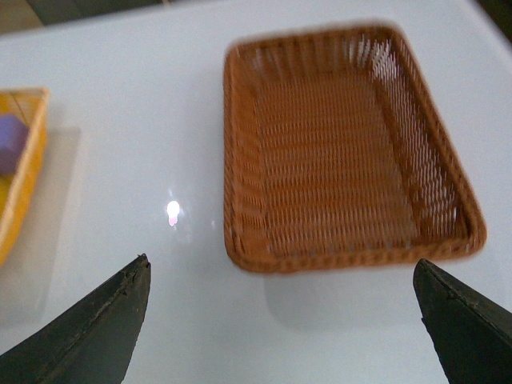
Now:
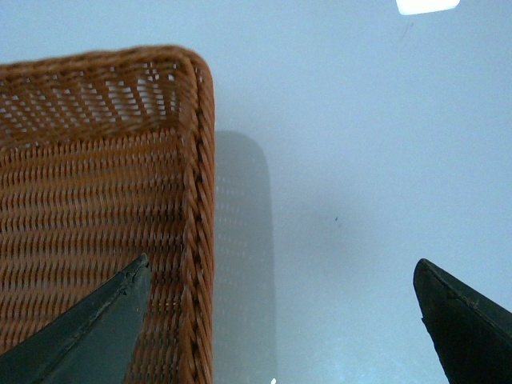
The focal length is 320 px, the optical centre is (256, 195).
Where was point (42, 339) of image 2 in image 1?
on the gripper
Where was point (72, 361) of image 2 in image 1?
on the gripper
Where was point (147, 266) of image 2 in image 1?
on the gripper
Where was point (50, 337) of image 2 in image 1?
on the gripper
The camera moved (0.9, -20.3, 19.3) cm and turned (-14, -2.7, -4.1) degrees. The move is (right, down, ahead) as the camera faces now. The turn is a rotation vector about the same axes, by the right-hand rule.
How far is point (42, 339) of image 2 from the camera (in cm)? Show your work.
Match in image 1: it moves with the camera, so can't triangulate
Estimated depth: about 6.4 cm
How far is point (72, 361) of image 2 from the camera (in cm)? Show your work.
Match in image 1: it moves with the camera, so can't triangulate
Estimated depth: about 6.3 cm
